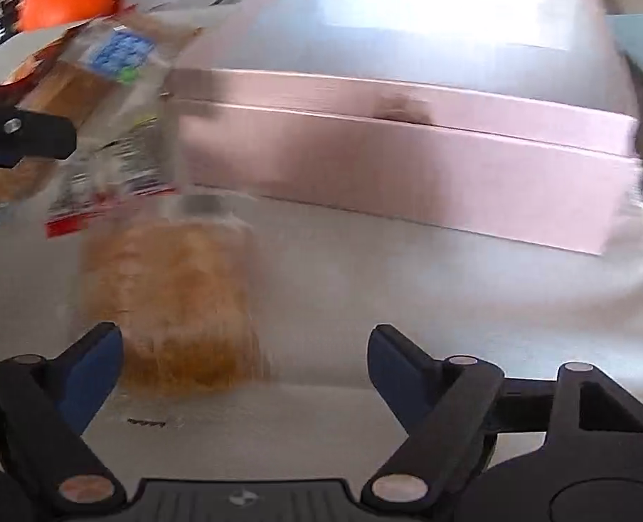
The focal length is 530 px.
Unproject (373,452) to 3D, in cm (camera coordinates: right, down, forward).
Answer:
(1.8, 6.3, 16.7)

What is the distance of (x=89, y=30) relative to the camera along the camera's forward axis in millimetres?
311

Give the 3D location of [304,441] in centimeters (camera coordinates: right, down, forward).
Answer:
(-0.4, 6.1, 17.1)

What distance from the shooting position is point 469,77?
1.044 ft

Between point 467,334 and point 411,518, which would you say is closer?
point 411,518

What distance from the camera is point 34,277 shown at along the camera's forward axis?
9.02 inches

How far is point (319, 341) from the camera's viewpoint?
0.650ft

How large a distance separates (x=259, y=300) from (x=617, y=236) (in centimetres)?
16.2

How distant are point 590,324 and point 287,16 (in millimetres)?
254

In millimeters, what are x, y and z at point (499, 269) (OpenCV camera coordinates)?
(74, 5, 212)

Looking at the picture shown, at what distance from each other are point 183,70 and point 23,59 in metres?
0.316

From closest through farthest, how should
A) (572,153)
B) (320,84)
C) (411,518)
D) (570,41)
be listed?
(411,518)
(572,153)
(320,84)
(570,41)

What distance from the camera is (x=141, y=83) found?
1.001 feet

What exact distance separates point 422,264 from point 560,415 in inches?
5.64

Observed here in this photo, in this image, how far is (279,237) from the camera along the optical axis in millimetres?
236

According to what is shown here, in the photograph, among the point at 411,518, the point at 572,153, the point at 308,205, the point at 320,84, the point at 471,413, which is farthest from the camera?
the point at 308,205

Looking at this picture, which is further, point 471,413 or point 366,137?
point 366,137

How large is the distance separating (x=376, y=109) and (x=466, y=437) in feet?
0.513

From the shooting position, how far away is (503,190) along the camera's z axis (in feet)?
0.676

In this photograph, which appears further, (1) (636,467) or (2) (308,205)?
(2) (308,205)

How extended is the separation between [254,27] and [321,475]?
24.1cm

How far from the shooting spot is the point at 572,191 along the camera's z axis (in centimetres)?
19.3

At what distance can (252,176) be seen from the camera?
255 millimetres
